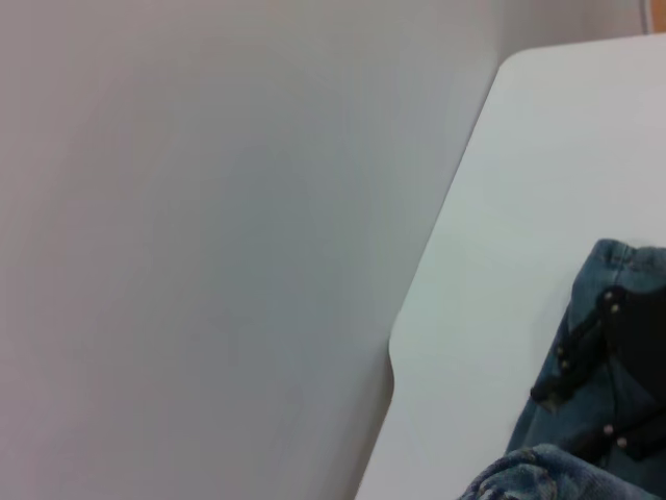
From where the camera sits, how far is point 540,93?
0.632 m

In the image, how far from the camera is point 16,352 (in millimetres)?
287

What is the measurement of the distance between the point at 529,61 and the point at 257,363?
17.87 inches

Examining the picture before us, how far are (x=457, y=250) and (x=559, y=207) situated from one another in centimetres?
9.1

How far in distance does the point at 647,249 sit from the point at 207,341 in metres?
0.298

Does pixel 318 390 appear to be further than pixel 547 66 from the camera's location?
No

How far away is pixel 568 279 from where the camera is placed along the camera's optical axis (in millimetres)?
493

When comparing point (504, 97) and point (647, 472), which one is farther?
point (504, 97)

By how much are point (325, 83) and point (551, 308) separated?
0.783ft

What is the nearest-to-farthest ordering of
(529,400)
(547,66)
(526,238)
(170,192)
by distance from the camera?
1. (170,192)
2. (529,400)
3. (526,238)
4. (547,66)

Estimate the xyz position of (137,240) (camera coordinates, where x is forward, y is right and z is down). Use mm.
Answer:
(326, -96, -7)

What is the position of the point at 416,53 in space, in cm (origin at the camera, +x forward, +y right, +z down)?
(54.1, 7.7, -16.9)

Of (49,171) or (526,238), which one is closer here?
(49,171)

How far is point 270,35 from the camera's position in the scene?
15.30 inches

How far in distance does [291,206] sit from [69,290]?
0.541 feet

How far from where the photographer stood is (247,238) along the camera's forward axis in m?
0.391

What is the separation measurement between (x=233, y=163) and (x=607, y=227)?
1.011 ft

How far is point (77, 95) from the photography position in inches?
11.46

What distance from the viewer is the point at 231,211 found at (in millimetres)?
378

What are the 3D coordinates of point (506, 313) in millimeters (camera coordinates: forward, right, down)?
(500, 142, 47)

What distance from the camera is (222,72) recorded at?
0.360m

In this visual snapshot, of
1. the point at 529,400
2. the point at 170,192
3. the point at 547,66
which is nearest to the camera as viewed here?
the point at 170,192

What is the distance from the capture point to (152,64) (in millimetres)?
322
